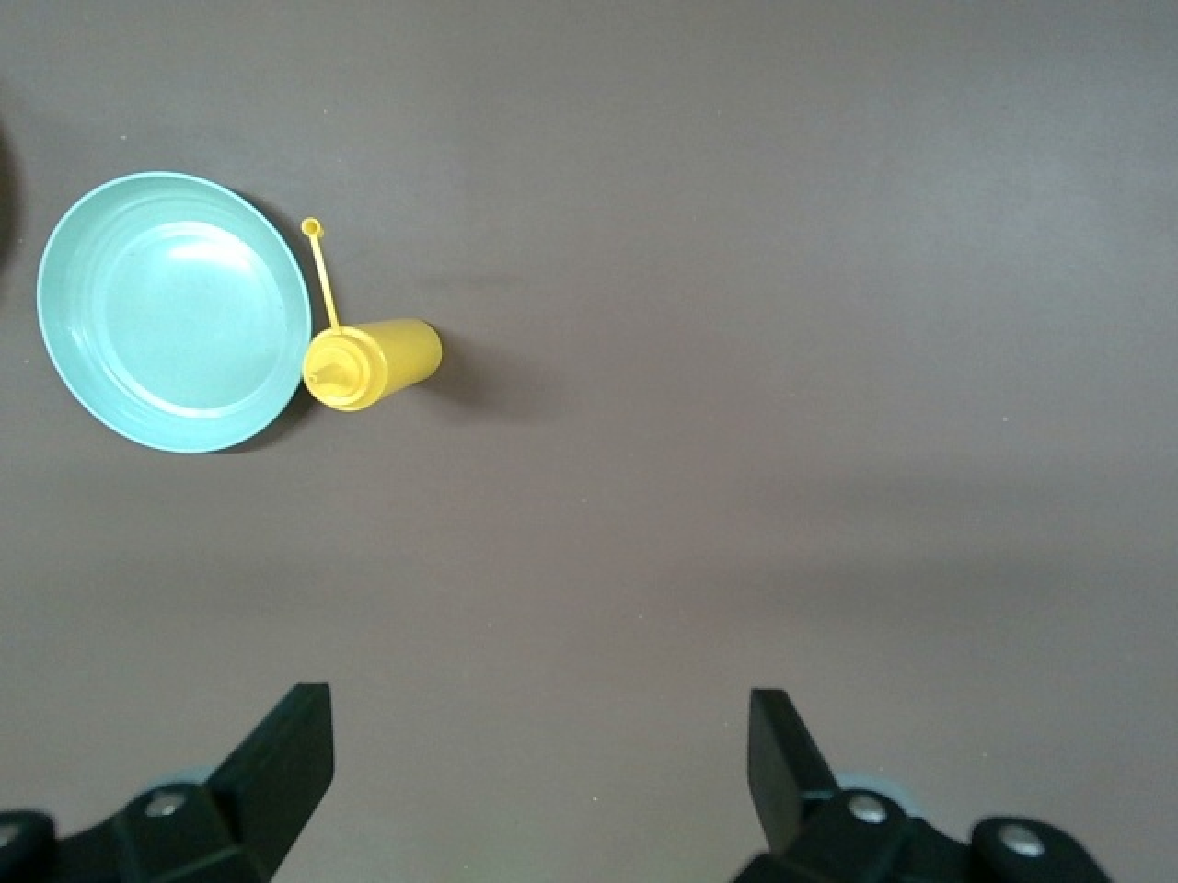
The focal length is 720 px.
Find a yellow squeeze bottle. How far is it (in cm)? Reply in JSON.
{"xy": [378, 361], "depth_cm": 39.5}
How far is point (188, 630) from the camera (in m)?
0.582
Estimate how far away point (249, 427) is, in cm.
52.3
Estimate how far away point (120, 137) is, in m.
0.508
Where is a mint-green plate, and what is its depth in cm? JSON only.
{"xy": [172, 309], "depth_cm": 52.5}
